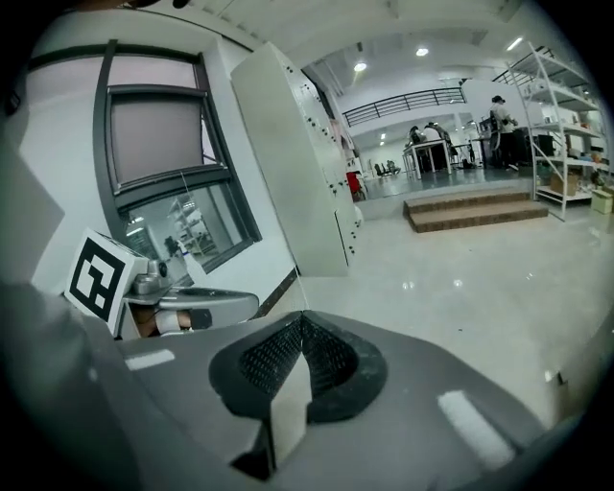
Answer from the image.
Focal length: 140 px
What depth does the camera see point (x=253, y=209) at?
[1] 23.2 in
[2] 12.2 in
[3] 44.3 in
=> [3] 44.3 in
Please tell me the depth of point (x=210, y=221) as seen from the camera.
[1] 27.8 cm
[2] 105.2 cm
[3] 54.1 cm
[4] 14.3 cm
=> [2] 105.2 cm
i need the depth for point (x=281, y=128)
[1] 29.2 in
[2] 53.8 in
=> [1] 29.2 in
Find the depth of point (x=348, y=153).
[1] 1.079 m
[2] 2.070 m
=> [2] 2.070 m
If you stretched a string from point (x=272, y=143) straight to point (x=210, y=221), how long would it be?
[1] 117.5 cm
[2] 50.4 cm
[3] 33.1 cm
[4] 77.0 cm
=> [4] 77.0 cm
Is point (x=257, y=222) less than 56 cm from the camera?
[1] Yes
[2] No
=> [2] No
